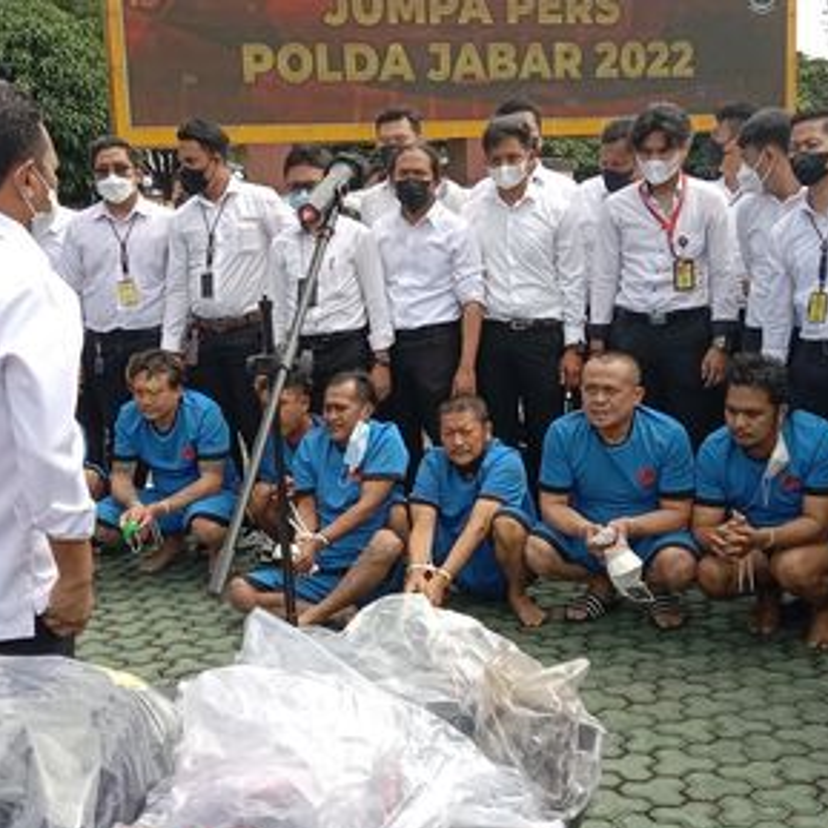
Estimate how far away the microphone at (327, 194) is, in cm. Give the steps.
Edge pixels: (357, 153), (305, 226)
Physical span across the view ≈ 23.2 cm
Span in pixels = sqrt((357 - 305)^2 + (226 - 153)^2) = 90 px
Focal length ≈ 1270 px
Depth = focal length * physical span / span in pixels = 1270 * 23.2 / 90 = 327.4 cm
